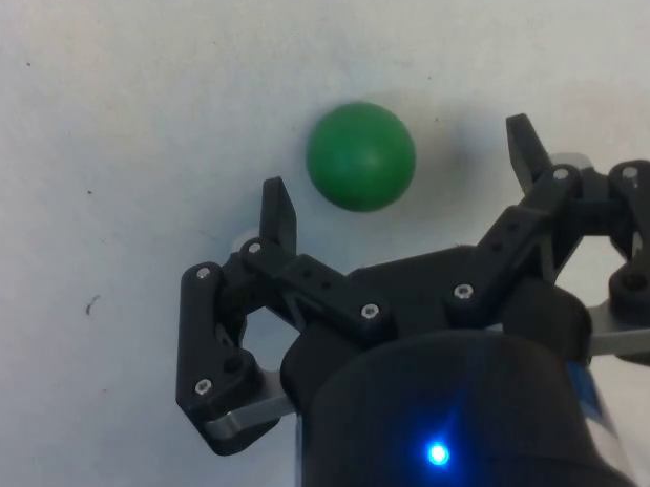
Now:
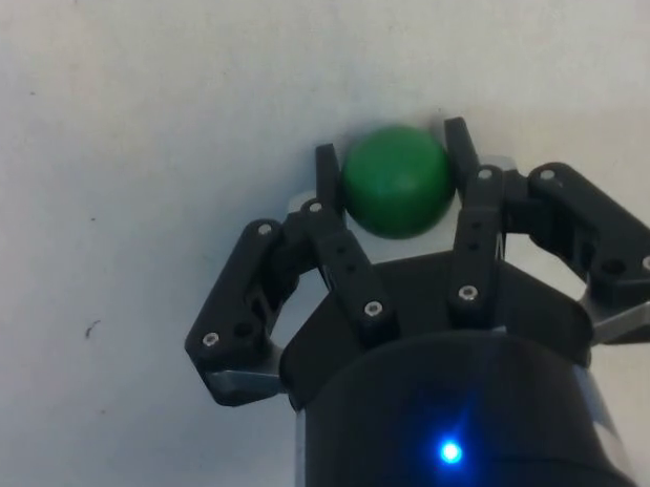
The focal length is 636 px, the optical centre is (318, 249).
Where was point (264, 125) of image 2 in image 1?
[255, 97]
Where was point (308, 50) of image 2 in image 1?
[296, 20]
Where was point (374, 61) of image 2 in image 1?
[362, 30]
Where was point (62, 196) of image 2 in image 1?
[59, 170]
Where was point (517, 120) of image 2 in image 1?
[507, 90]
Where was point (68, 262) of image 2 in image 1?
[67, 238]
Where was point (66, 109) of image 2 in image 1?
[61, 81]
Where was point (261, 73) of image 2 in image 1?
[251, 44]
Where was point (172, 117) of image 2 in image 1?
[165, 88]
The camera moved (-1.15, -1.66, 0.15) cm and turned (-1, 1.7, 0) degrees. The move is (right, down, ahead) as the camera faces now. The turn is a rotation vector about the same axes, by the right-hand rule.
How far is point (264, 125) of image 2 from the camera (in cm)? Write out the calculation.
Match in image 1: (255, 97)
Lens distortion: small
Corrected for the turn = (255, 97) rotated by (1, -1.7, 0) degrees = (236, 85)
Shift in y = 85 - 125 = -40 px
Pixels from centre = 85 - 249 = -164 px
Depth = (focal length * move down - pixels from centre * move ahead) / shift = (636 * (-1.66) - (-164) * 0.15) / (-40) = (-1055.76 - (-24.6)) / (-40) = -1031.16 / (-40) = 25.8 cm
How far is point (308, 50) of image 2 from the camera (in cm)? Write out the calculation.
Match in image 1: (296, 20)
Lens distortion: small
Corrected for the turn = (296, 20) rotated by (1, -1.7, 0) degrees = (277, 7)
Shift in y = 7 - 50 = -43 px
Pixels from centre = 7 - 249 = -242 px
Depth = (focal length * move down - pixels from centre * move ahead) / shift = (636 * (-1.66) - (-242) * 0.15) / (-43) = (-1055.76 - (-36.3)) / (-43) = -1019.46 / (-43) = 23.7 cm
